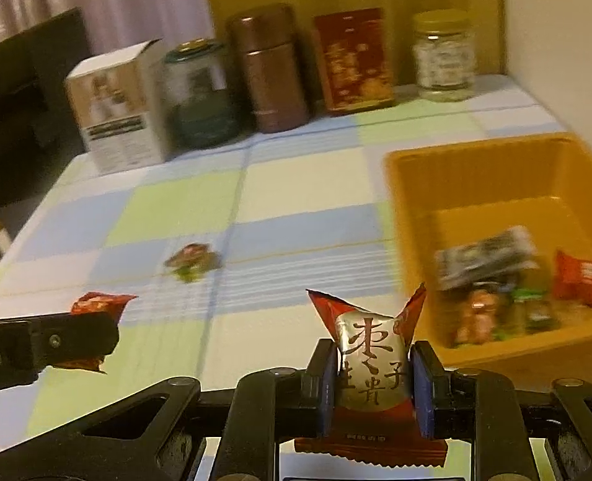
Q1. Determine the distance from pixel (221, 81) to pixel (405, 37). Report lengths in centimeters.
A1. 32.1 centimeters

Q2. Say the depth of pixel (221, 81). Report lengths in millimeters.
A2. 706 millimeters

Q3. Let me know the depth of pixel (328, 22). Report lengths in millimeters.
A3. 636 millimeters

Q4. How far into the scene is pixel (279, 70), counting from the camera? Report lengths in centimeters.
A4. 68.4 centimeters

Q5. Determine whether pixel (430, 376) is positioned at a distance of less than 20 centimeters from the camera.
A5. yes

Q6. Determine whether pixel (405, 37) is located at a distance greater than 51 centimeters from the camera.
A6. yes

